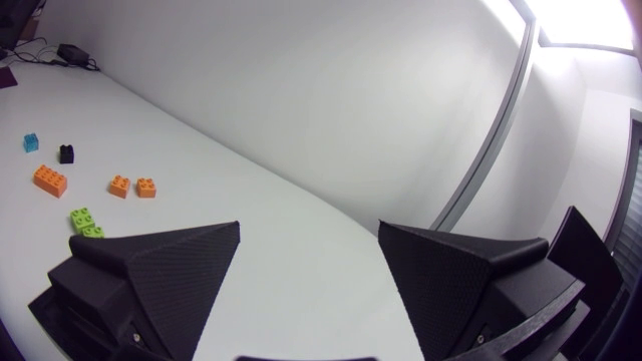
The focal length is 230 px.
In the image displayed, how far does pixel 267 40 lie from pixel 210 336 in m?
0.795

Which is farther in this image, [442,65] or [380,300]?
[442,65]

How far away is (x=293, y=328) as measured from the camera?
0.865 ft

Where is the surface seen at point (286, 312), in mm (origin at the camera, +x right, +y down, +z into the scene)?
(-38, 210, 286)

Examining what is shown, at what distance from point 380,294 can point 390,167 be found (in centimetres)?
49.7

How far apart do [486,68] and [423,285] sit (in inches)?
42.35

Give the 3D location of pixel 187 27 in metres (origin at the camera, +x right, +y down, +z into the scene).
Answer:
(-0.469, -0.530, 0.639)

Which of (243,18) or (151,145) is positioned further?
(243,18)

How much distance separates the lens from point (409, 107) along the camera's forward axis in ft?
2.495

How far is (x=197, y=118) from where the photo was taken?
749 millimetres

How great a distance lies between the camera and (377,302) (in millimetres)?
413

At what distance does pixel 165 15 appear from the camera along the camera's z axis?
0.609 m

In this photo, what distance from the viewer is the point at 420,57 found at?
0.705 m

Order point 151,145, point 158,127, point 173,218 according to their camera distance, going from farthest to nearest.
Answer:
point 158,127 → point 151,145 → point 173,218

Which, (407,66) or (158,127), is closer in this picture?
(158,127)

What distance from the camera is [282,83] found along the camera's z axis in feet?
2.384

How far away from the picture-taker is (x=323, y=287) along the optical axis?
0.384m

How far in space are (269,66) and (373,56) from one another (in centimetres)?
36.0

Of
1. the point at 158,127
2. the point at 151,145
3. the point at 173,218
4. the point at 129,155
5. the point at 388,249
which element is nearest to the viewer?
the point at 388,249

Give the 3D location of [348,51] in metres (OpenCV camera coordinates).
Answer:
(0.123, -0.399, 0.698)

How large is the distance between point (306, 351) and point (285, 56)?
78.0 centimetres

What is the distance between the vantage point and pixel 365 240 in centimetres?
69.4

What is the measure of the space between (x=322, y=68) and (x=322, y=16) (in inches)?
7.66
